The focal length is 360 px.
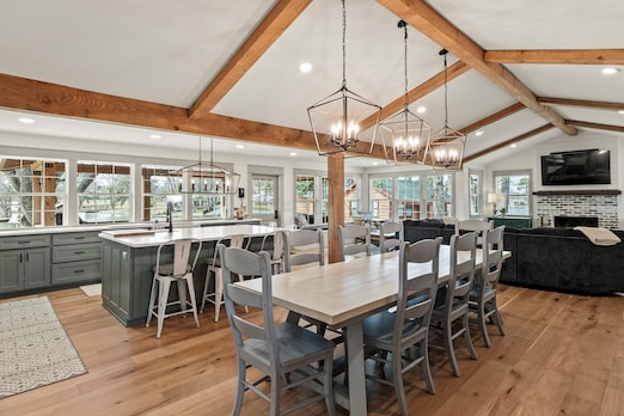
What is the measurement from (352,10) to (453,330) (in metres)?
3.30

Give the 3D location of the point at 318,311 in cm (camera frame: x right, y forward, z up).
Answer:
(4, 186, -53)

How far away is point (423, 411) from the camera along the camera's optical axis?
2291mm

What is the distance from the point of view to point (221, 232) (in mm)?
4881

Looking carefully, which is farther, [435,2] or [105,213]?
[105,213]

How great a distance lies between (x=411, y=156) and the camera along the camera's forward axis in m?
3.57

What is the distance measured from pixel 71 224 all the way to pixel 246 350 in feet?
17.3

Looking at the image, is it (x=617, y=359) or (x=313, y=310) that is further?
(x=617, y=359)

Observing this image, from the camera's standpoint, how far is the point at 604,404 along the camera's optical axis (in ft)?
7.55

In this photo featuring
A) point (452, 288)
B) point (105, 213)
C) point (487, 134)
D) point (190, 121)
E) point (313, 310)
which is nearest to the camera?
point (313, 310)

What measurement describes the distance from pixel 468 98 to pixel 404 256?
4756 mm

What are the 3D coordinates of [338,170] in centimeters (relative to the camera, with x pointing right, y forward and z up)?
(42, 545, 59)

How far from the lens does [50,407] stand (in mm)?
2502

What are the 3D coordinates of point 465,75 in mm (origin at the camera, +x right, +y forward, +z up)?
(2247, 5004, 1929)

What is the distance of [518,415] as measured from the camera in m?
2.22

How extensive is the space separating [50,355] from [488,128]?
785 centimetres

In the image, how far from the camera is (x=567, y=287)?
483 cm

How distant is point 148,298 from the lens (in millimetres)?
4026

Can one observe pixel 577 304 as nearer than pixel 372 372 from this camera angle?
No

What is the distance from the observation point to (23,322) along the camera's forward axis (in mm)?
4113

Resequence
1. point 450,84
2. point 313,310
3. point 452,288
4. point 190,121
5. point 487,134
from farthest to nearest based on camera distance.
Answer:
point 487,134 → point 450,84 → point 190,121 → point 452,288 → point 313,310

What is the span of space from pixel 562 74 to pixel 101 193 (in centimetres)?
723

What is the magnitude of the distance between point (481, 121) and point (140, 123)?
6070 mm
